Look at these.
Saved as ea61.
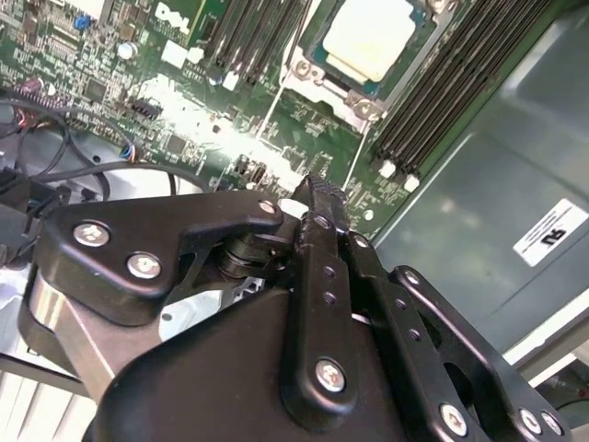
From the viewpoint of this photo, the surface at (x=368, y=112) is 234 mm away.
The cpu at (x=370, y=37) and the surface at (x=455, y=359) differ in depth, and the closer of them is the surface at (x=455, y=359).
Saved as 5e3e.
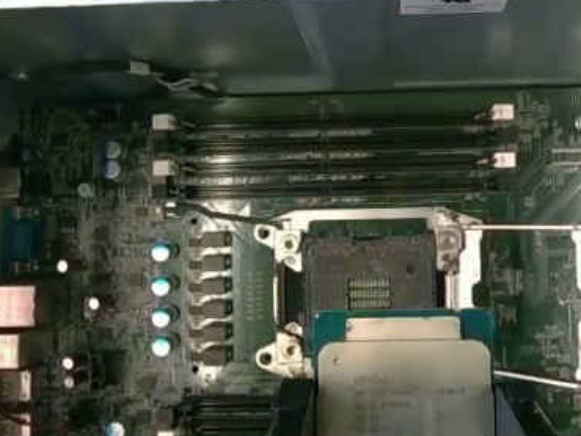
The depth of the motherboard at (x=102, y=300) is 295 mm.
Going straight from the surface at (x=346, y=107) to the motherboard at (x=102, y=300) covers 140 mm.
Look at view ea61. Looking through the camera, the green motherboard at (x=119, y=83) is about 229 mm away.
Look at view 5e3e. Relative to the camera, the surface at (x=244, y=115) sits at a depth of 287 mm.
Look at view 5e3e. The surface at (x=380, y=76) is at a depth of 254 mm.
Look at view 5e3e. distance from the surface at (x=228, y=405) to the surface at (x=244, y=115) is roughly 129 mm
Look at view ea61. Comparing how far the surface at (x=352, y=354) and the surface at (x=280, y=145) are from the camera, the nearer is the surface at (x=352, y=354).
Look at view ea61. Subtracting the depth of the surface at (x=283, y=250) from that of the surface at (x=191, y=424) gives -63 mm.
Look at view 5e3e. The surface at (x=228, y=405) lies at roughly 287 mm from the camera.
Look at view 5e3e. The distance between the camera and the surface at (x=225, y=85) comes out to 284 mm.
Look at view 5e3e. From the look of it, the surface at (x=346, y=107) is 280 mm from the camera.
